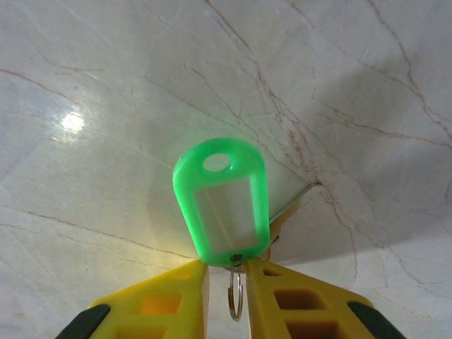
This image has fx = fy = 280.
The green-tagged key at (219, 176) measures 0.023 metres across.
The camera sees the green-tagged key at (219, 176) at a depth of 0.066 metres.
